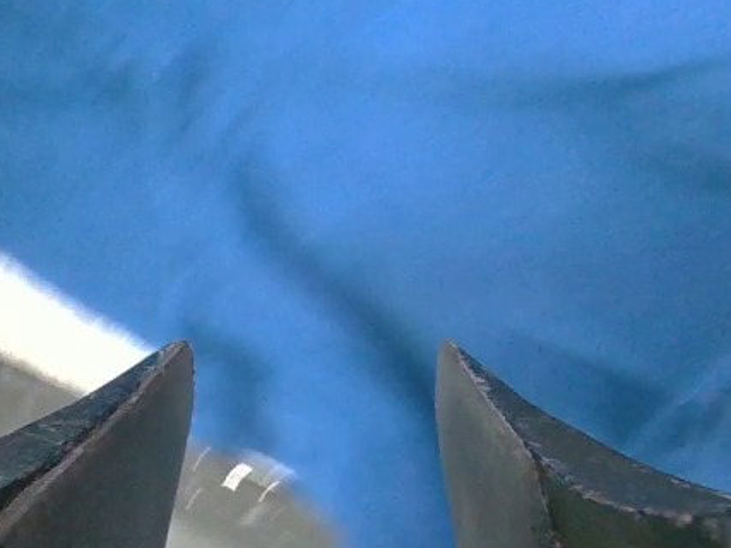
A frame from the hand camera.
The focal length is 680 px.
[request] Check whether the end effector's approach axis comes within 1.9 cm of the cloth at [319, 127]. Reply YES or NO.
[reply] YES
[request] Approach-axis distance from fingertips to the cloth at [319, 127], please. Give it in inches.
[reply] 3.7 in
